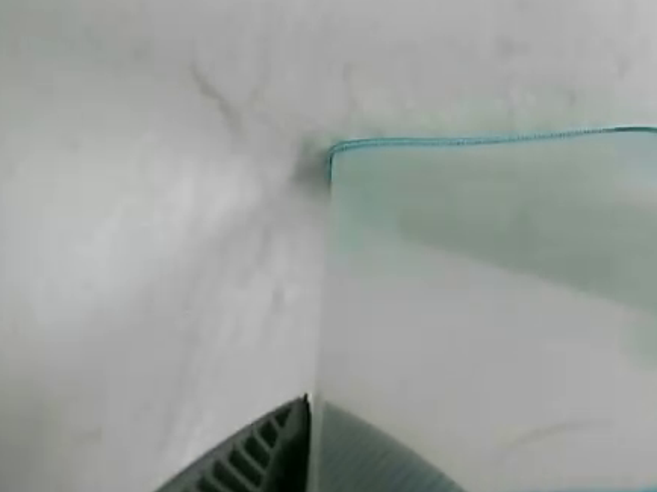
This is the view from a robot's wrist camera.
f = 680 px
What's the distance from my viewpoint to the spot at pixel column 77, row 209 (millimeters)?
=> 262 mm
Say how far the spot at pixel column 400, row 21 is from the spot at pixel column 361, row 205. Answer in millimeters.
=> 94 mm
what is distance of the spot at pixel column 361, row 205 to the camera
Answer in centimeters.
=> 20.1 cm
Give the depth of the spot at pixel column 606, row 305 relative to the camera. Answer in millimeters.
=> 189 mm
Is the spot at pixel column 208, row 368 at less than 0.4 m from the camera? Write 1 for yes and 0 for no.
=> 1
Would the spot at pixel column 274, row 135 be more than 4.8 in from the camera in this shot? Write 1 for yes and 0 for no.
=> 1
